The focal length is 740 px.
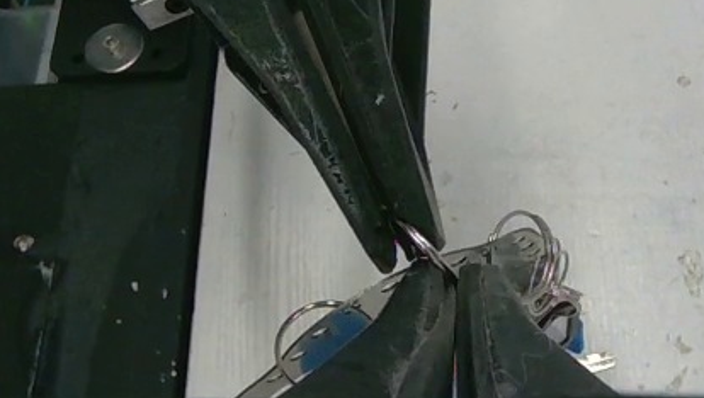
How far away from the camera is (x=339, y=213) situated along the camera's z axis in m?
0.35

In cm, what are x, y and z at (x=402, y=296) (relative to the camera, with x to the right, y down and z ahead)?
(0.9, 1.6, 12.2)

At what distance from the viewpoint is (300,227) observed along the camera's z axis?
13.95 inches

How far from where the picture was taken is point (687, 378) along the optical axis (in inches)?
11.72

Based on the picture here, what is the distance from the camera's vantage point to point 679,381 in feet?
0.98

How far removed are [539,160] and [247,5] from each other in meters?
0.24

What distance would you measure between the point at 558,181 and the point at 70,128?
0.798ft

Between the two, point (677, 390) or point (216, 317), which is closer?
point (677, 390)

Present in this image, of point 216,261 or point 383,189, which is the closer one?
point 383,189

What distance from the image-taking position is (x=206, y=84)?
0.39 m

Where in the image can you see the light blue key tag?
[337, 334]

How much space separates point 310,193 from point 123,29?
5.45 inches

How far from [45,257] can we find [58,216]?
2.0 cm

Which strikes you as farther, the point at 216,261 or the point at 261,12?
the point at 216,261

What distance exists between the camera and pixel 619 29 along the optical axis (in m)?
0.37

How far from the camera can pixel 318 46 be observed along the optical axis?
0.451 ft

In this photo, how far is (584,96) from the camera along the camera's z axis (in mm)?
358

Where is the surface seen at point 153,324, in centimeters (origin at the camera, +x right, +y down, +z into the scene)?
(-8.6, 5.5, 34.7)
